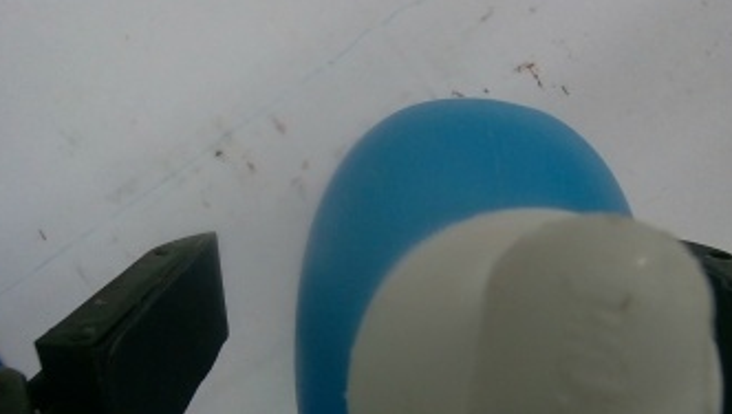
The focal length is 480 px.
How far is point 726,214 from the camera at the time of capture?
0.22m

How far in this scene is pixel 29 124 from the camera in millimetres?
238

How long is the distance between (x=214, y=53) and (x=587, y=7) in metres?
0.18

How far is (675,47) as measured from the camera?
22.9 centimetres

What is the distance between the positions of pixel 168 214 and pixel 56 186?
0.187ft

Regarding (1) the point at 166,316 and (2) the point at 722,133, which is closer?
(1) the point at 166,316

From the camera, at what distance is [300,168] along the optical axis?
0.23 m

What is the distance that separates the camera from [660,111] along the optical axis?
8.97 inches

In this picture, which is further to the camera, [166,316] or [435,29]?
[435,29]

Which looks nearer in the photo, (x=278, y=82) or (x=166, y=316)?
(x=166, y=316)

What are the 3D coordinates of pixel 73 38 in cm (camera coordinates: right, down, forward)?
(-14.2, -8.2, 23.9)

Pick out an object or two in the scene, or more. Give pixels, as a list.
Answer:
- white cap [543, 344]

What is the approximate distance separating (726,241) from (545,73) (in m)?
0.12

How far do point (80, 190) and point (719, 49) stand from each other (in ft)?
1.04

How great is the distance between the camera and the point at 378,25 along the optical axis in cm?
23.5

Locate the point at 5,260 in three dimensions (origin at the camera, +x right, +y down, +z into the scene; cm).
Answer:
(-17.5, 2.6, 23.5)

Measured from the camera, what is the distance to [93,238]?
23.4 centimetres

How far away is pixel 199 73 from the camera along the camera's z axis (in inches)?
9.30
